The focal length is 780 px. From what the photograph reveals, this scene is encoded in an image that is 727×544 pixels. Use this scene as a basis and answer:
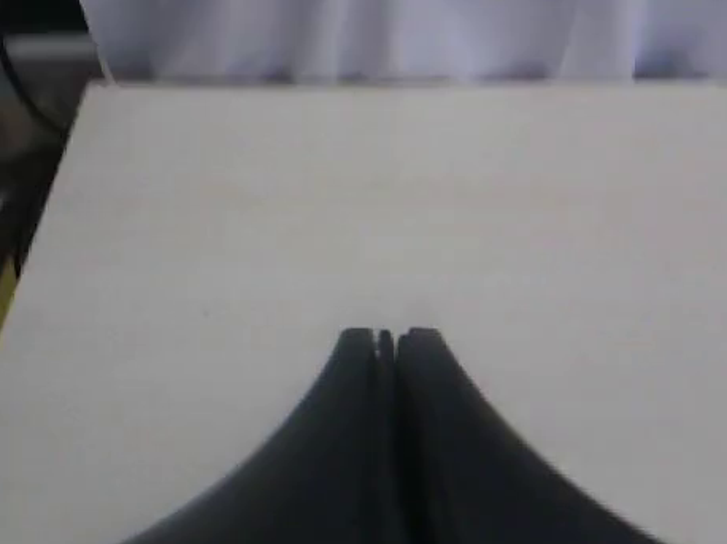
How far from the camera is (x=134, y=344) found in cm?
49.9

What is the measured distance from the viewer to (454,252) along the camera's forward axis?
0.538 m

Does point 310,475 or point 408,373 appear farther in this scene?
point 408,373

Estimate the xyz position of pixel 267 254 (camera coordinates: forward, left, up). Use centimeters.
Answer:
(54.1, 6.6, 1.2)

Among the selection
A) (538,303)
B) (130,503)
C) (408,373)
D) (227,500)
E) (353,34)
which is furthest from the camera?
(353,34)

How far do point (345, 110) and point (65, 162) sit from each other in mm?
217

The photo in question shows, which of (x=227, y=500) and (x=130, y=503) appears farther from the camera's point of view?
(x=130, y=503)

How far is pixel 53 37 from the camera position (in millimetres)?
678

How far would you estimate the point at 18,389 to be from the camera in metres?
0.483

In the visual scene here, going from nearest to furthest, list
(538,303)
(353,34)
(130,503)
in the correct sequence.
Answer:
(130,503)
(538,303)
(353,34)

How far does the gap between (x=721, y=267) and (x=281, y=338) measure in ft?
0.981

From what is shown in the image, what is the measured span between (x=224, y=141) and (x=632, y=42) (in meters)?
0.336

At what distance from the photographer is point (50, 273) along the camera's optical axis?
1.753 feet

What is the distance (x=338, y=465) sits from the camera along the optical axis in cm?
7.8

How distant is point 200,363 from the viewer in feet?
1.606

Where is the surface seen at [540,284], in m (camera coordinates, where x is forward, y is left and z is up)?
(0.519, -0.118, -0.009)

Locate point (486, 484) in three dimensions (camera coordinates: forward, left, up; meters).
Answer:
(0.075, -0.012, -0.020)

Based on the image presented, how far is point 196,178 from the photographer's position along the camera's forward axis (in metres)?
0.586

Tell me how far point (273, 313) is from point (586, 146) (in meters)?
0.278

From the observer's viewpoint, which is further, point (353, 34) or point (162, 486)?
point (353, 34)

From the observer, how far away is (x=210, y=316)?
1.677 ft

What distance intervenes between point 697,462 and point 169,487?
29.2 cm

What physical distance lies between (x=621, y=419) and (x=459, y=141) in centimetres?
25.0
